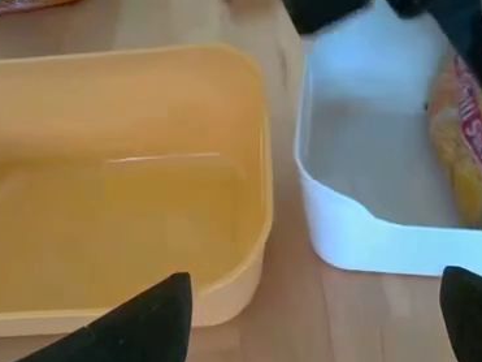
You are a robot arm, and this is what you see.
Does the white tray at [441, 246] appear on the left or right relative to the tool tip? right
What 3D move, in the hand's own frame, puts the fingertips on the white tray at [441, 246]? 2.7 inches right; 0.8 inches down; 3.3 inches forward
